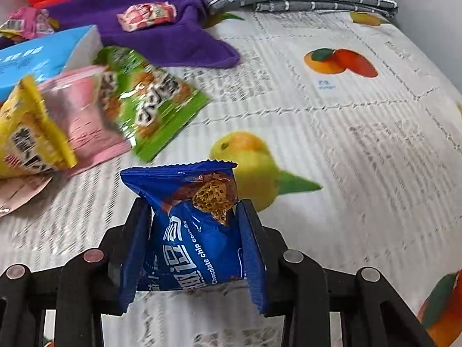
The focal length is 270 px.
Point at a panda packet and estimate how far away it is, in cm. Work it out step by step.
Pixel: (148, 102)
Opposite edges: (111, 120), (161, 68)
Span in the image = √((161 − 111)² + (120 − 68)²) = 72 px
Physical span ≈ 5.1 cm
Distance from the camera = focal length × physical span ÷ span in the image = 270 × 5.1 ÷ 72 = 19.1 cm
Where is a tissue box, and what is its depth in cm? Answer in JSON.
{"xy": [67, 50], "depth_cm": 18.8}
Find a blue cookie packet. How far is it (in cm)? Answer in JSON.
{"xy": [193, 244], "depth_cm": 9.2}
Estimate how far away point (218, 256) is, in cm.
9.1
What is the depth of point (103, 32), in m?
0.326
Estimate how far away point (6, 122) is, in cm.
13.9
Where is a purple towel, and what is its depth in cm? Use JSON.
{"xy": [179, 44], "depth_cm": 23.5}
